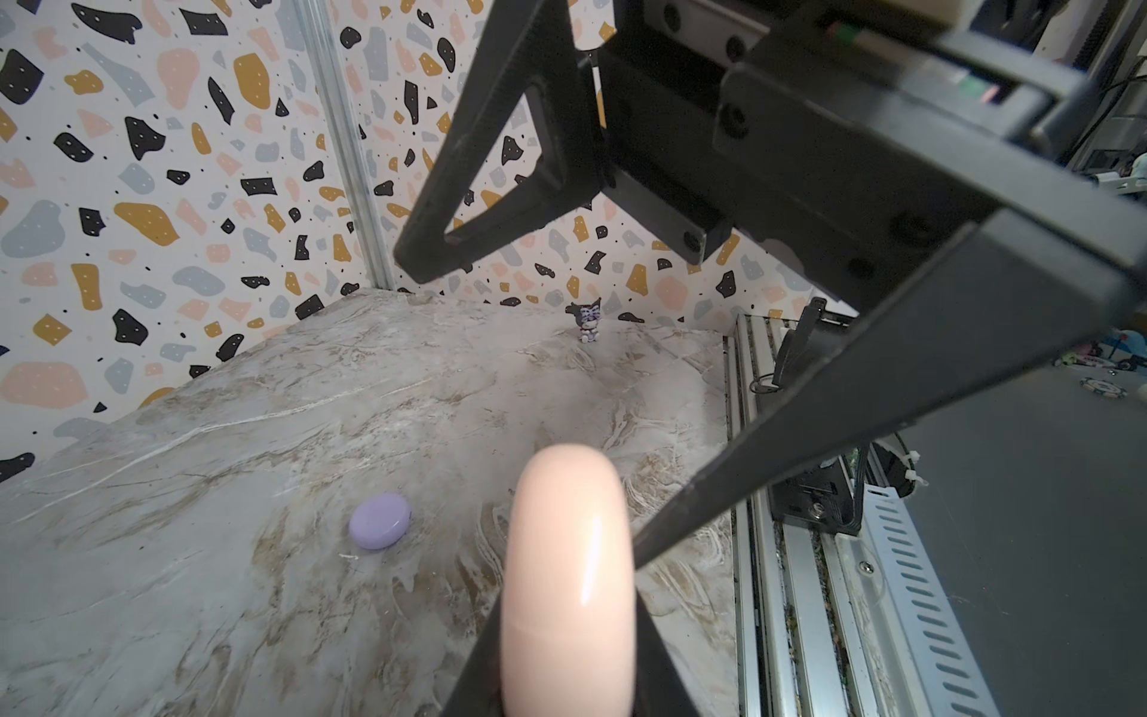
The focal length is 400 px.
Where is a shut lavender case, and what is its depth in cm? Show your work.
Position in the image: (380, 521)
Edges: (367, 500), (393, 544)
Size in pixels = sqrt((393 - 367)^2 + (544 - 500)^2) = 51 px
Actual size: about 4.7 cm
Distance from the camera = focal length * actual size / size in pixels = 400 * 4.7 / 51 = 36.9 cm
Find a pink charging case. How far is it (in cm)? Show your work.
Position in the image: (567, 576)
Edges: (504, 580), (634, 580)
Size in pixels = 634 - 504 = 130 px
Actual size: about 2.1 cm
Distance from the camera = focal length * actual size / size in pixels = 400 * 2.1 / 130 = 6.5 cm
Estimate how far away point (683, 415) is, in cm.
48.6
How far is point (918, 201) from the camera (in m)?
0.068
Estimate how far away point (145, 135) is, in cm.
49.3
